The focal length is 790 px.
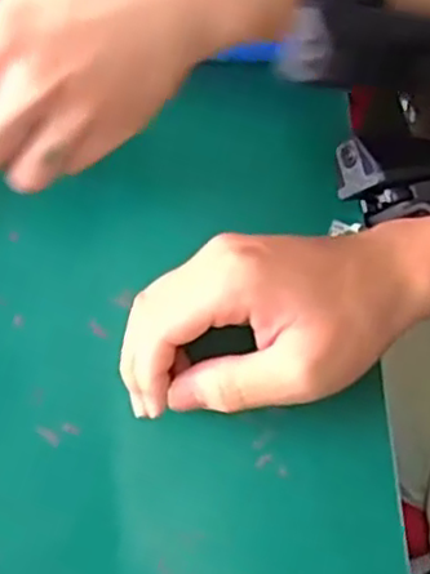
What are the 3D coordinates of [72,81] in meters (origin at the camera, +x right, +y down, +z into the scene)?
(-0.058, -0.084, 0.313)

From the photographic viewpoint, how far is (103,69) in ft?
1.018

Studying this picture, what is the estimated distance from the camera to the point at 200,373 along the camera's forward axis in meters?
0.342

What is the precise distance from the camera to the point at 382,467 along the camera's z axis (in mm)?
388

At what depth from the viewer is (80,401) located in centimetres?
38.7

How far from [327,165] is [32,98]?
15.7 centimetres

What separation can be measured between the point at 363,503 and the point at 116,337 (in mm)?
141

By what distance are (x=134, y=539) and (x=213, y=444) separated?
0.057 m

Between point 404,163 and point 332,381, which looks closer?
point 332,381

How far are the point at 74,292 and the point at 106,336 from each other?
0.028 meters

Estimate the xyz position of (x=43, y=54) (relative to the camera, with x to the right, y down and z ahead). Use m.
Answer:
(-0.069, -0.094, 0.308)

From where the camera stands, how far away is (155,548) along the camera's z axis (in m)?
0.380

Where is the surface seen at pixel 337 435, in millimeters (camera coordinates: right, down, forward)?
(57, 70, 388)

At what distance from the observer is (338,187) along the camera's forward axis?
0.402 metres

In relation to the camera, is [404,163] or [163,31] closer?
[163,31]

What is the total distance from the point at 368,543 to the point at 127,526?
0.372ft

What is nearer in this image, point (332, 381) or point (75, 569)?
point (332, 381)

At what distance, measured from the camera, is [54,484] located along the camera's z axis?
38.2cm

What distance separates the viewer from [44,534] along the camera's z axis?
37.8 centimetres

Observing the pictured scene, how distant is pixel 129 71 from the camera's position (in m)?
0.312

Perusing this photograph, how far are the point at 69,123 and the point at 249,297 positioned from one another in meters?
0.104
